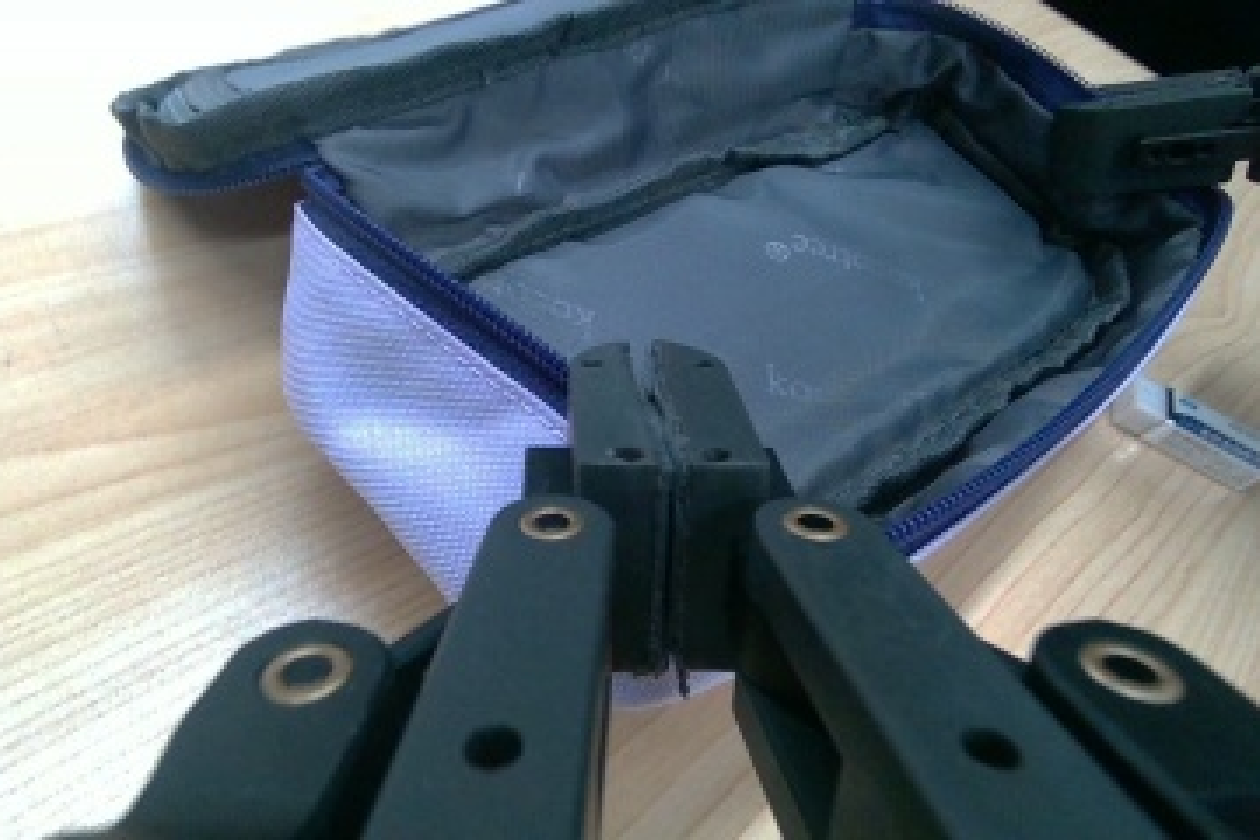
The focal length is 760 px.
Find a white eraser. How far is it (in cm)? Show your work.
Location: (1170, 421)
Opposite edges: (1180, 460), (1208, 408)
Span in pixels = √((1208 − 1180)² + (460 − 408)²) = 59 px
Real span ≈ 1.9 cm
Distance from the camera = focal length × real span / span in pixels = 760 × 1.9 / 59 = 24.5 cm
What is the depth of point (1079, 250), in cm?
23.0
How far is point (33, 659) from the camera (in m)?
0.134
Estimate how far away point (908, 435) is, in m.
0.187
